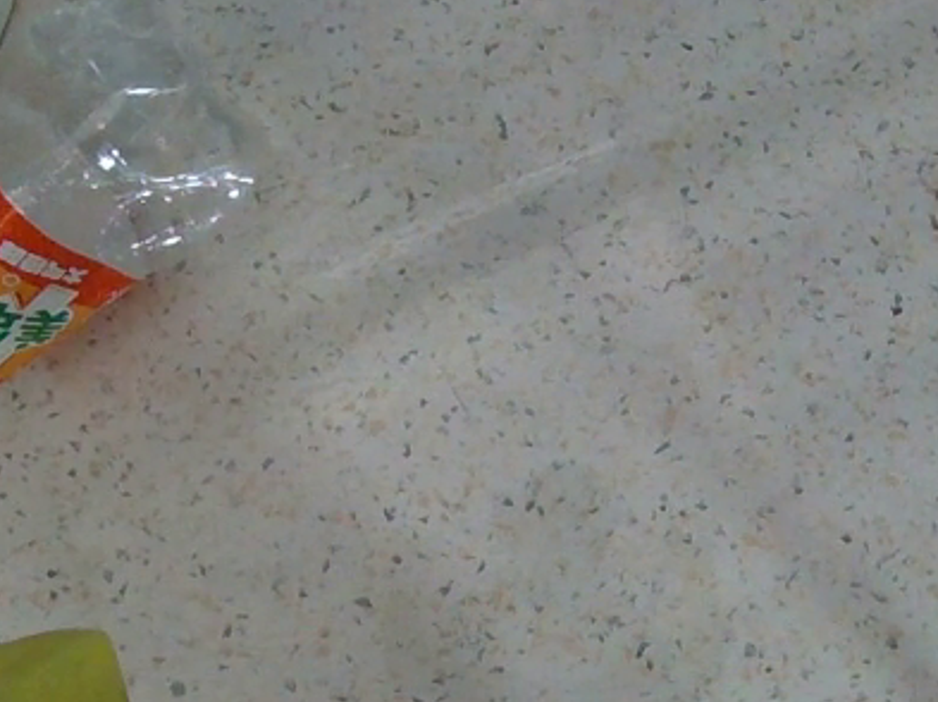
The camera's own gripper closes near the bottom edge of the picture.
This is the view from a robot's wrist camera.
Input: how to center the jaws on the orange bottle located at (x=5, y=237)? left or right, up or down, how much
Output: 122 millimetres to the left; 2 millimetres up
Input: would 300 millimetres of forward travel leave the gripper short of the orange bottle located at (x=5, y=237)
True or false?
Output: false
